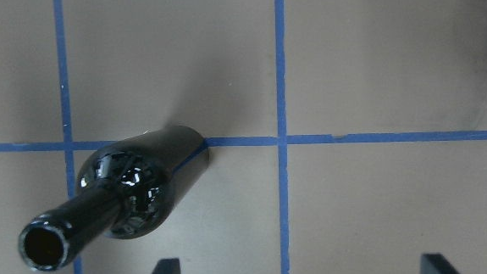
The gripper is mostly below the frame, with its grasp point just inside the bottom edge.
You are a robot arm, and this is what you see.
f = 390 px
Input: What movement along the gripper's own three axes takes its tips to the bottle? Measure in cm.
Output: 10.4 left / 0.8 up / 10.8 forward
